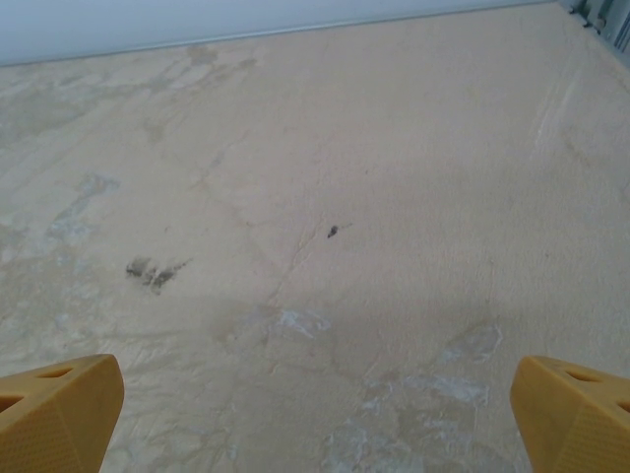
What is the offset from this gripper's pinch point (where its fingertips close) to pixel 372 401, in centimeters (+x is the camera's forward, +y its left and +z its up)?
(6.0, -2.3, -3.3)

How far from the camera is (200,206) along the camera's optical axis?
23.4 cm

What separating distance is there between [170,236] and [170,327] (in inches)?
2.29

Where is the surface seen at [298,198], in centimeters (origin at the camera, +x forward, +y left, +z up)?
(23.0, 0.8, 2.1)

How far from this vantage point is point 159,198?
0.242m

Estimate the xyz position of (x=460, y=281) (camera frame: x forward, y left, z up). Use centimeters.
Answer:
(18.4, -7.0, -2.2)

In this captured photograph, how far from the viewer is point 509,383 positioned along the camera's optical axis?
153 millimetres

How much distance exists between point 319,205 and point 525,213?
111mm

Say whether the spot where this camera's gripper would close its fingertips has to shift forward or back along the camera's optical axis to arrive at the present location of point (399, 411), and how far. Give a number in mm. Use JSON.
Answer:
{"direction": "forward", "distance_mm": 57}

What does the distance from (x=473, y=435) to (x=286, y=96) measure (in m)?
0.254

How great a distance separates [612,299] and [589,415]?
0.431ft

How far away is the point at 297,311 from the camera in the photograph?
0.183 meters

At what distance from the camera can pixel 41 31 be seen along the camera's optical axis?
17.67 inches

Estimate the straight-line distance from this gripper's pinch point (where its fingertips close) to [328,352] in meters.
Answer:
0.077

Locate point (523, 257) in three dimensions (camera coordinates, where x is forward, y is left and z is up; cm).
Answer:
(18.9, -10.3, -1.2)

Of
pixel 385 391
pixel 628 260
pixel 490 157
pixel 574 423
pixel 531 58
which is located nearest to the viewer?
pixel 574 423

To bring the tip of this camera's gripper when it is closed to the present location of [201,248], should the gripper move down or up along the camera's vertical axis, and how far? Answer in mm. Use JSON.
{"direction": "up", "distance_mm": 26}

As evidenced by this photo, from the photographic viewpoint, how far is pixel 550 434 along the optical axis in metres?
0.080

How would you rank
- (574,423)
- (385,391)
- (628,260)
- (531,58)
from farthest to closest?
1. (531,58)
2. (628,260)
3. (385,391)
4. (574,423)

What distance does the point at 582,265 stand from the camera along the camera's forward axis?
0.600ft

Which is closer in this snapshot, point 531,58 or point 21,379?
point 21,379

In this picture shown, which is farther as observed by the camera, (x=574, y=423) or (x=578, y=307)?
(x=578, y=307)

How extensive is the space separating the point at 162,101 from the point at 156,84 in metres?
0.031

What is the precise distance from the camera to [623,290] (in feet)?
0.567

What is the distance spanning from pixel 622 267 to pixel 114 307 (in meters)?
0.247

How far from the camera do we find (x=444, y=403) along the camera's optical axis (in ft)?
0.495
